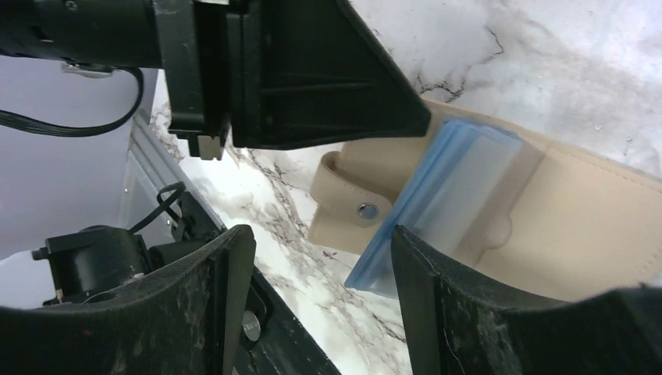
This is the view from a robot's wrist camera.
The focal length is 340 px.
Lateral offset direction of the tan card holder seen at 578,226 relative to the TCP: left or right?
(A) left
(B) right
(B)

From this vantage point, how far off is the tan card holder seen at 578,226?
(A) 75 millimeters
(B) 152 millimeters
(B)

